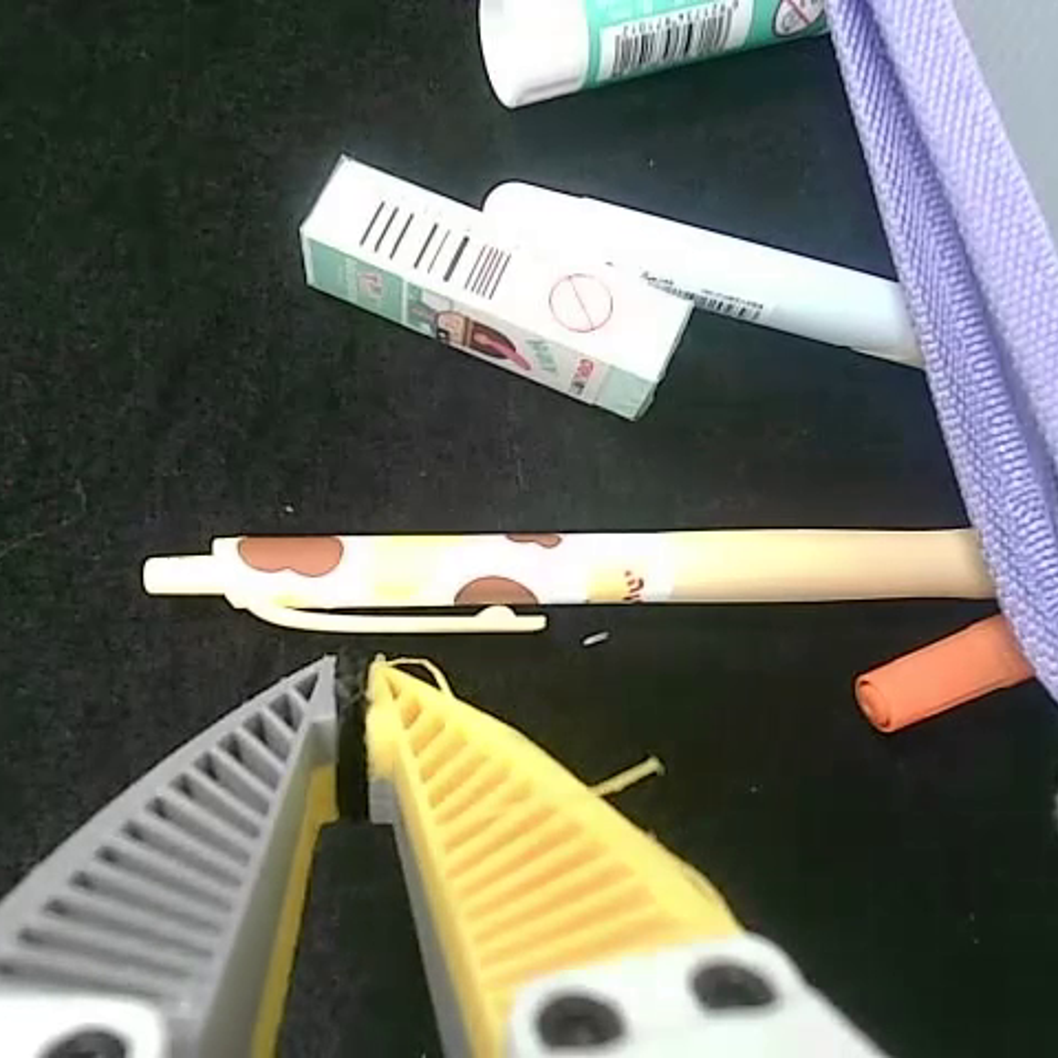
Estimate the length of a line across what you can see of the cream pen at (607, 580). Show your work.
Physical size ≈ 13.3 cm
Edges: (144, 587), (988, 575)
Size in the image = √((988 − 144)² + (587 − 575)²) = 844 px
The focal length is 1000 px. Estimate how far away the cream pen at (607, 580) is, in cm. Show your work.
Depth = focal length × physical size ÷ size in the image = 1000 × 13.3 ÷ 844 = 15.8 cm
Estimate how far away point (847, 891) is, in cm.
15.1
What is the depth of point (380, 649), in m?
0.158
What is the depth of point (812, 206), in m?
0.182
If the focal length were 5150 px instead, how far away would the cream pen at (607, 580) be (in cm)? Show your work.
Depth = focal length × physical size ÷ size in the image = 5150 × 13.3 ÷ 844 = 81.2 cm
